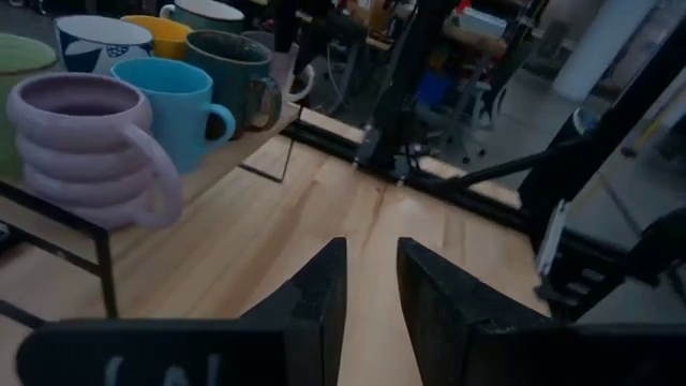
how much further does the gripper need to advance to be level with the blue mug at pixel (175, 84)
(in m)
Looks like 0.280 meters.

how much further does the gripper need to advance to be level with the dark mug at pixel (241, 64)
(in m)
Looks like 0.301 meters.

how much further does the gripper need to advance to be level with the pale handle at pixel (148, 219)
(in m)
Looks like 0.155 meters.

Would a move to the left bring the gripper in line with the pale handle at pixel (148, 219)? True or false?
true

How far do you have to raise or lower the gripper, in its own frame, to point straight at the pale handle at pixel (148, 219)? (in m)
Go 0.055 meters down.

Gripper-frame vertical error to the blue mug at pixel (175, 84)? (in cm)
The gripper should go 4.3 centimeters up.

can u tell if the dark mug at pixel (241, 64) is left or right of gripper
Left for the dark mug at pixel (241, 64).

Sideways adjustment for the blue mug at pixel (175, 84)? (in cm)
Around 18.8 centimeters to the left.

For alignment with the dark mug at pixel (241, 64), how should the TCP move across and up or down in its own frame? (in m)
Go 0.123 meters to the left and 0.062 meters up.

